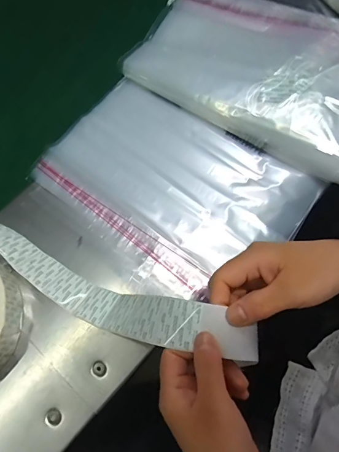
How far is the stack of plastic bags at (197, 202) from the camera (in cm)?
42.4
